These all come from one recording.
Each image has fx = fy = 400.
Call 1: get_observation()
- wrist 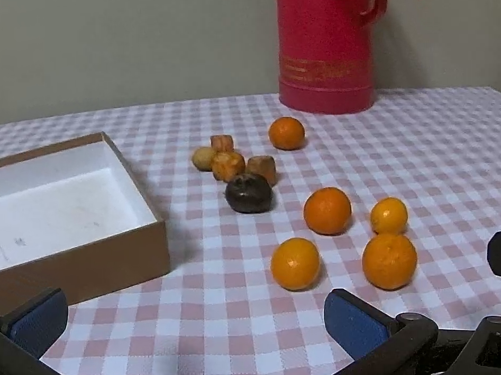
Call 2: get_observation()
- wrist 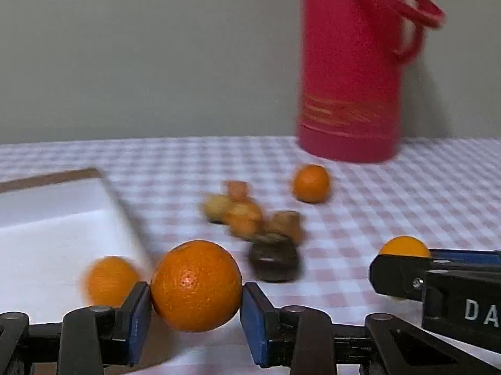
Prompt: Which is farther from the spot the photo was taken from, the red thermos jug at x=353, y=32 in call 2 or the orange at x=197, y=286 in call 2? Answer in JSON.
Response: {"answer": "red thermos jug"}

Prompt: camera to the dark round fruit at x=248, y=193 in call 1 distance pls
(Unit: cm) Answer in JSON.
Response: {"answer_cm": 33.8}

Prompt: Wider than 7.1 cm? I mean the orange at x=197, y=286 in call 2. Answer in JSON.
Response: {"answer": false}

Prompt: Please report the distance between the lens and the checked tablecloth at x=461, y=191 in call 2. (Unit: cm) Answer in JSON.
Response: {"answer_cm": 40.0}

